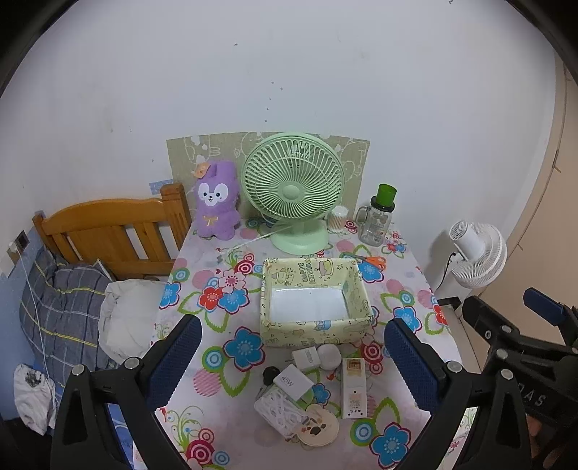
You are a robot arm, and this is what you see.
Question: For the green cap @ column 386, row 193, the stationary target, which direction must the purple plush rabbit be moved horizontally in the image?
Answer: right

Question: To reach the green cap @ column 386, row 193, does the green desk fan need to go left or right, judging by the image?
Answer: right

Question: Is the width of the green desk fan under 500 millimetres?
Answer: yes

